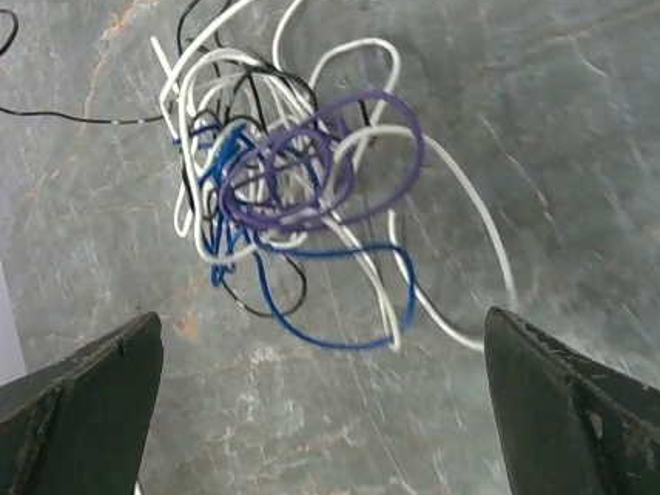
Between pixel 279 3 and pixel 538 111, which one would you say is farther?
pixel 279 3

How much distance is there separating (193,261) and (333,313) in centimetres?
8.9

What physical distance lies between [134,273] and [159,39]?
122 mm

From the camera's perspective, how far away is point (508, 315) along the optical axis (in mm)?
143

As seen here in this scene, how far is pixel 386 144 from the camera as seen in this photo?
0.626 ft

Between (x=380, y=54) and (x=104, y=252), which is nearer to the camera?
(x=380, y=54)

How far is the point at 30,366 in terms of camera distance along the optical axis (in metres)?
0.47

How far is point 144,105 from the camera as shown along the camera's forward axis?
0.29 meters

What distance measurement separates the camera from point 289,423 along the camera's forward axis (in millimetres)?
251

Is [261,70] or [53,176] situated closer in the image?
[261,70]

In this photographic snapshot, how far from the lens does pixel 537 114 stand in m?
0.15

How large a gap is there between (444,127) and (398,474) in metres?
0.12

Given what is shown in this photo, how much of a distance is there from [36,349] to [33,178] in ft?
0.45

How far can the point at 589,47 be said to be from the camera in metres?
0.14

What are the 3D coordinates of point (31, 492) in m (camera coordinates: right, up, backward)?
(-0.042, -0.034, -0.083)

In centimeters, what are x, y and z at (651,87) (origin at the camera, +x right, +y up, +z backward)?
(7.3, 3.6, -13.6)

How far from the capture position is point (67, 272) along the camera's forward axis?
38.6 centimetres

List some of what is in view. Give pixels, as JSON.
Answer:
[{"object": "tangled cables", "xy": [290, 188]}]
